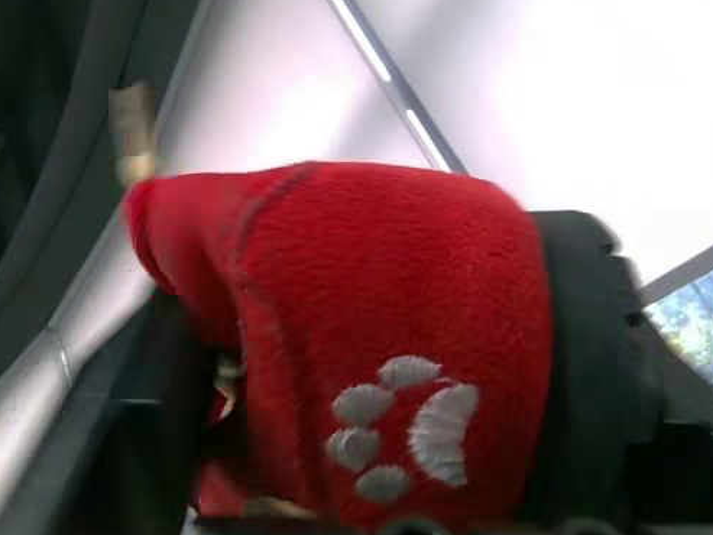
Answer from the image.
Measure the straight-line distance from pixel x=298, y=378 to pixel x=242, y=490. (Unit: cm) 2.0
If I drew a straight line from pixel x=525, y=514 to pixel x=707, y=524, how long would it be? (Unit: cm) 2.1
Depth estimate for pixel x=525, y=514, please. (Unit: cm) 6.7
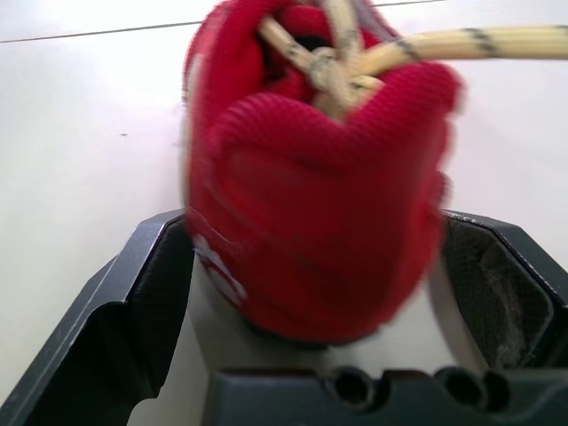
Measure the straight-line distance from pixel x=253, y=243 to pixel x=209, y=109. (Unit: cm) 2.7
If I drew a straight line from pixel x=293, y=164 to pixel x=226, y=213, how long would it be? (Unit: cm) 1.8
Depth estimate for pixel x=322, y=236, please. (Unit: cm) 6.1
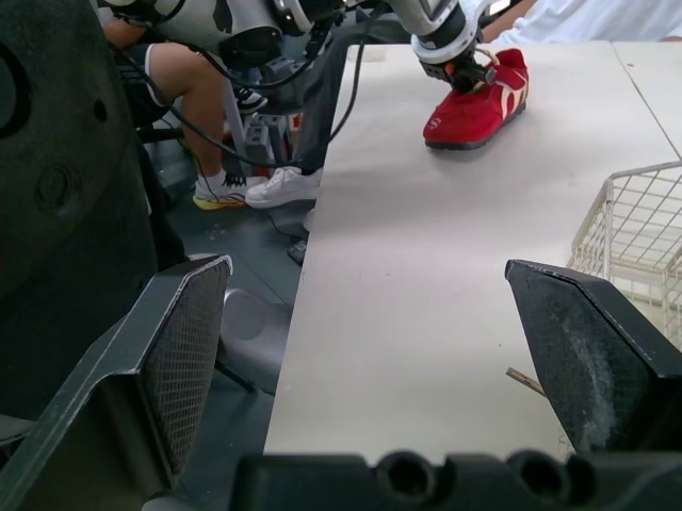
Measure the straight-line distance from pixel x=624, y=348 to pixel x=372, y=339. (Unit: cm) 26.3
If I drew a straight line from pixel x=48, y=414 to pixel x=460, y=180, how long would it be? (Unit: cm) 41.8
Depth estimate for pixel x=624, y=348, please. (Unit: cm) 6.5
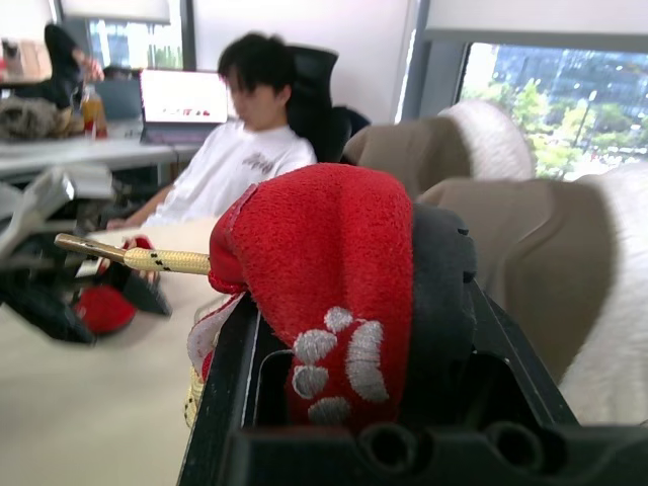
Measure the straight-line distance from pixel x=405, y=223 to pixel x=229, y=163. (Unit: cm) 102.7
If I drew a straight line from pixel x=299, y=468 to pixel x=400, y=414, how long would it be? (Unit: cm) 2.0
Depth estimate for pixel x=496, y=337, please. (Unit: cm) 6.6
